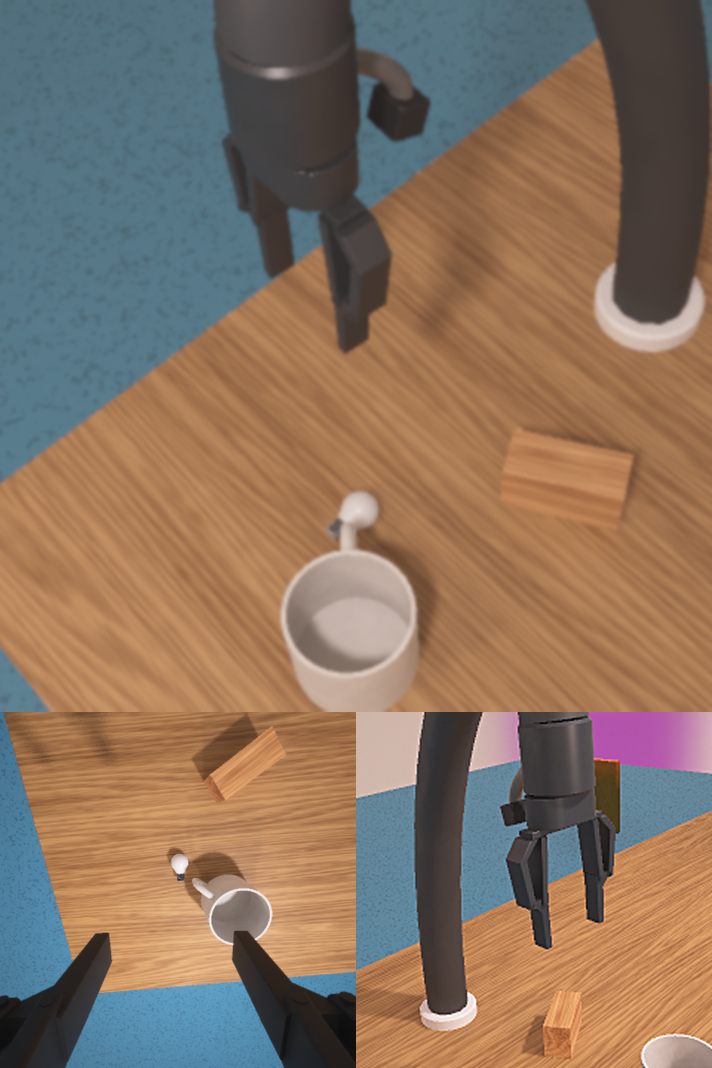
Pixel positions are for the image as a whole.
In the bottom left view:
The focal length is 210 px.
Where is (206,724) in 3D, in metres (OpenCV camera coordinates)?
(0.040, -0.237, 0.310)

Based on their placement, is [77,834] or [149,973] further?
[149,973]

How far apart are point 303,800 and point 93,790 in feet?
1.087

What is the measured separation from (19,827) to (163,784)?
0.877 meters

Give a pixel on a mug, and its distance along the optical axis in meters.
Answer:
(233, 907), 0.396 meters

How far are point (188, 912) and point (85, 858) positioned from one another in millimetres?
205

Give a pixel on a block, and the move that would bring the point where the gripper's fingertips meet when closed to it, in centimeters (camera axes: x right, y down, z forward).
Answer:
(245, 766), offset (9.0, -19.2, 16.2)

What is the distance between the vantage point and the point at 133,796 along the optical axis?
33.4 centimetres

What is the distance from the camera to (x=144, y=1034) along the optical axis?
129.6 cm

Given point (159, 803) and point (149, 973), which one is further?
point (149, 973)

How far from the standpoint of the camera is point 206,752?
32.1cm

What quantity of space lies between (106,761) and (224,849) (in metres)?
0.229

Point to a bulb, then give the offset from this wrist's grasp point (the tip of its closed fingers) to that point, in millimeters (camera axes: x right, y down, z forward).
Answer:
(180,866), offset (7, -69, 224)

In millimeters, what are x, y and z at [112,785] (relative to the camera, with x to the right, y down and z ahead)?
(-102, -161, 327)

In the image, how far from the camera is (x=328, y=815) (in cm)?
35.9

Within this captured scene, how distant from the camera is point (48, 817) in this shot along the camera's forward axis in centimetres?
33.6

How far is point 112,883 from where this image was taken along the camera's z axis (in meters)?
0.375

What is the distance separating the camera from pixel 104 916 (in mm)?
394

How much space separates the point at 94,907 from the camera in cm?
38.7
